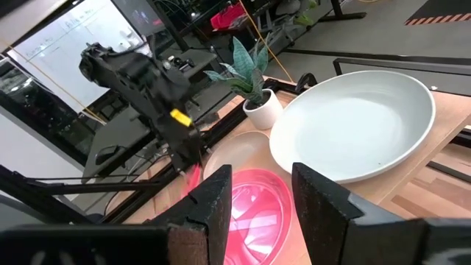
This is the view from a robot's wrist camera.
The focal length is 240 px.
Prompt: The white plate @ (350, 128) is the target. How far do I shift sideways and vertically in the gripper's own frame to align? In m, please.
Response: It's 0.142 m to the right and 0.053 m down in the gripper's frame.

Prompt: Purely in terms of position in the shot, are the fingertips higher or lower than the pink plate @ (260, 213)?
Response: The fingertips are higher in the shot.

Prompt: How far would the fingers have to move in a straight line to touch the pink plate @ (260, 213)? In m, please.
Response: Estimated at 0.206 m.

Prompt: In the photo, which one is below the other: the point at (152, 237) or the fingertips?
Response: In the photo, the point at (152, 237) is below the fingertips.

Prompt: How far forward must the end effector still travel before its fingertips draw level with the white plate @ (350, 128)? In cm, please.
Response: About 21.2 cm, forward only.

